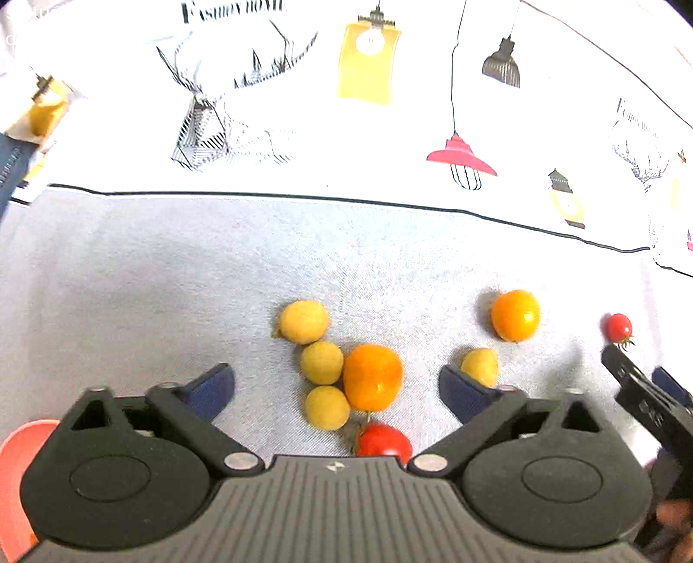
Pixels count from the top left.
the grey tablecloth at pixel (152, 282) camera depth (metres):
0.201
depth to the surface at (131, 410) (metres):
0.077
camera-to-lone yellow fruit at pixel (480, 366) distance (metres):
0.190
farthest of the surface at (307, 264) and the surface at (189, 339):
surface at (307, 264)
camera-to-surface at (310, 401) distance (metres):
0.178
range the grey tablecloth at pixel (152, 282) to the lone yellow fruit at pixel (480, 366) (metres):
0.231
